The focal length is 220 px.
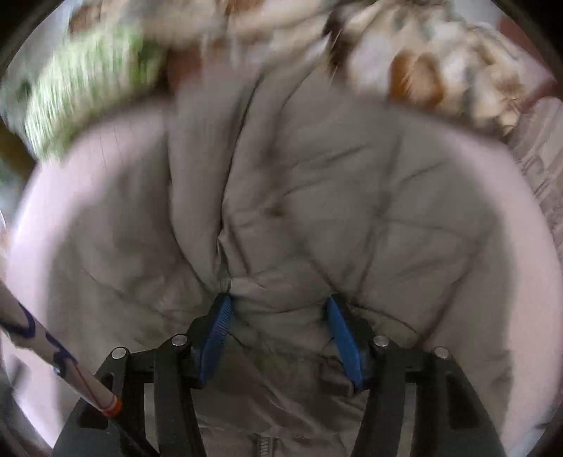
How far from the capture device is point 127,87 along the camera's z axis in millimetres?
210

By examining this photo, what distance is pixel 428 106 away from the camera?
0.257 meters

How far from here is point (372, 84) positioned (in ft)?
0.867

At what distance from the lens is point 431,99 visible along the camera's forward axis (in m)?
0.241

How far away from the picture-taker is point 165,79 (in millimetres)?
287

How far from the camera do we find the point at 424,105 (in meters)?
0.260

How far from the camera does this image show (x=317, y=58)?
24.2 cm

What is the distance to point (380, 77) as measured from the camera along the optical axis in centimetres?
24.9

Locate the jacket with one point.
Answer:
(317,197)

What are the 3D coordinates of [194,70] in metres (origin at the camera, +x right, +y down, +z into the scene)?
(-0.149, -0.306, 0.271)

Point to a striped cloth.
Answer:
[542,151]
